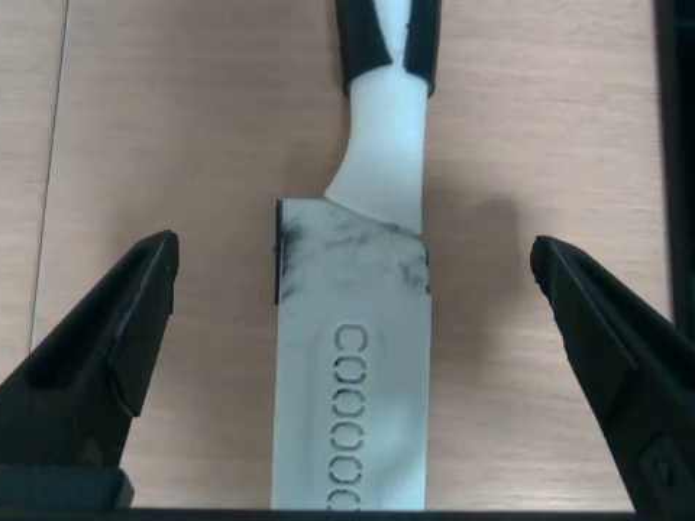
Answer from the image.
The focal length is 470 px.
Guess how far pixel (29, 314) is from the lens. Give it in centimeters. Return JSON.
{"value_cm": 14.2}
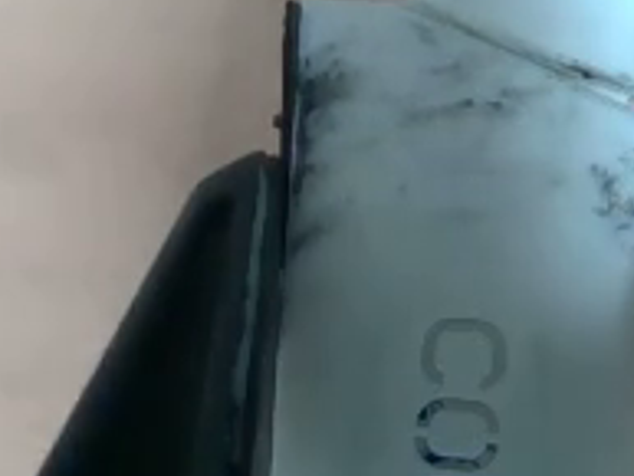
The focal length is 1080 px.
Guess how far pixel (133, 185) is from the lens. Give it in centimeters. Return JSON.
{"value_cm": 32.6}
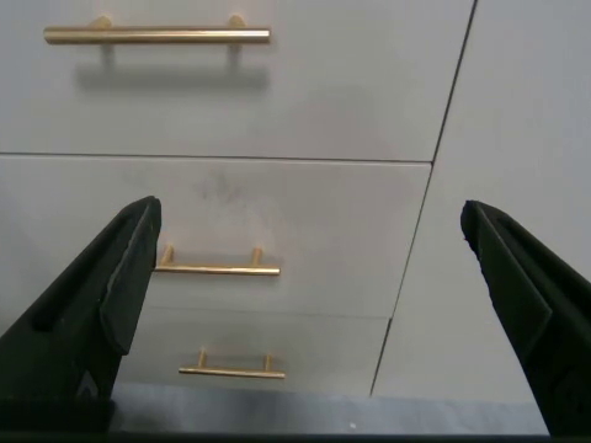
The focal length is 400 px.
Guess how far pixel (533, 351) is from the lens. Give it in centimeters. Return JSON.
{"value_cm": 9.2}
